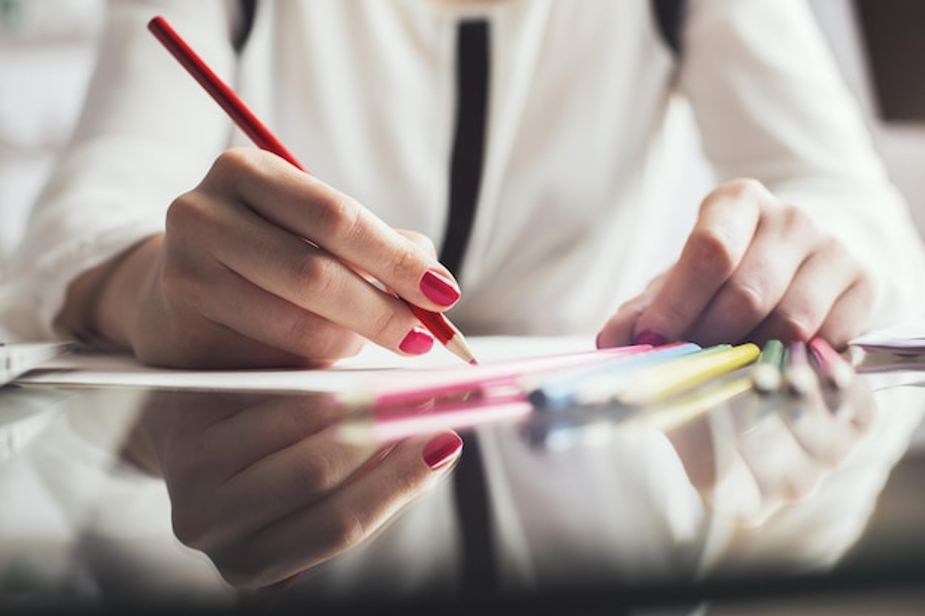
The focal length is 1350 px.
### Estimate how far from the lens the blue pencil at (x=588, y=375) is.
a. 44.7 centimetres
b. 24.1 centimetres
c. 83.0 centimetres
a

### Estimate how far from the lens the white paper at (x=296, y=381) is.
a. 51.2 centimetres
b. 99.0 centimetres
a

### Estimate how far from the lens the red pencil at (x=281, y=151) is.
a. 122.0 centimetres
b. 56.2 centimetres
b

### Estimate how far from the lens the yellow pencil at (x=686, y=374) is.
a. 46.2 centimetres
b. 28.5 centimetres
a

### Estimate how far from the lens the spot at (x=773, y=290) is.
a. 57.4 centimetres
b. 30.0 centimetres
a

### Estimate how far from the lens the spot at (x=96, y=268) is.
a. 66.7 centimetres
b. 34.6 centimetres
a

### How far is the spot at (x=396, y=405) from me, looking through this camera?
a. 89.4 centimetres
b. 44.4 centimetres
b

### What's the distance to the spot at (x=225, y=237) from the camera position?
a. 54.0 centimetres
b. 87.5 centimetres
a

